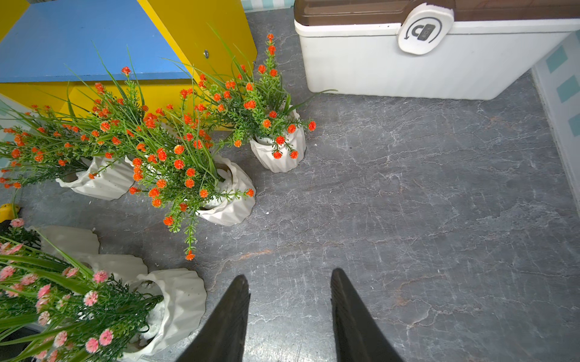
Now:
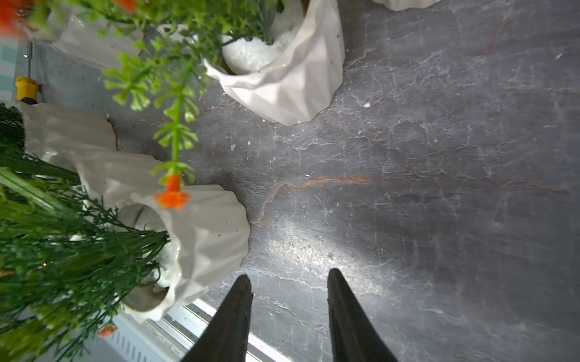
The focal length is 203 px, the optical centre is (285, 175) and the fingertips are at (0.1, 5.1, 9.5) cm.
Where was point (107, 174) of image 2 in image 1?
[111, 269]
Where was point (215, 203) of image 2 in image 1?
[186, 277]
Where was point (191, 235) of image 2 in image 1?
[174, 294]
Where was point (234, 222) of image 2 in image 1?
[197, 288]
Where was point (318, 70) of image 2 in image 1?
[239, 203]
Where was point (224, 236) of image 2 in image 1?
[191, 296]
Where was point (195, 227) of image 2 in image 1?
[176, 289]
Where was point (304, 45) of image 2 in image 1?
[231, 198]
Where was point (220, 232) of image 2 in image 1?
[189, 293]
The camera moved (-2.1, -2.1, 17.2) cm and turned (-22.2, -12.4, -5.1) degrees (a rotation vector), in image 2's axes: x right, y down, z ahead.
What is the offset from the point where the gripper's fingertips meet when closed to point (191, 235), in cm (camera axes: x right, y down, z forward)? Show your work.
Match in image 1: (174, 294)
Lens distortion: small, but non-square pixels can throw off triangulation
Depth by eye: about 13.7 cm
Right of the camera: about -6.3 cm
Down from the camera: about 3.8 cm
From the fingertips = (right, down, depth) - fingertips = (-6.3, 3.8, 13.7) - (0.1, 5.1, 9.5) = (-6.4, -1.3, 4.2) cm
Between the fingers? no
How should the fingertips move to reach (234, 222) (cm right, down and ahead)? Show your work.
Match in image 1: (197, 288)
Lens distortion: small, but non-square pixels can throw off triangulation
Depth by eye: about 18.0 cm
Right of the camera: about -4.5 cm
Down from the camera: about 3.9 cm
From the fingertips = (right, down, depth) - fingertips = (-4.5, 3.9, 18.0) - (0.1, 5.1, 9.5) = (-4.6, -1.2, 8.5) cm
Between the fingers? no
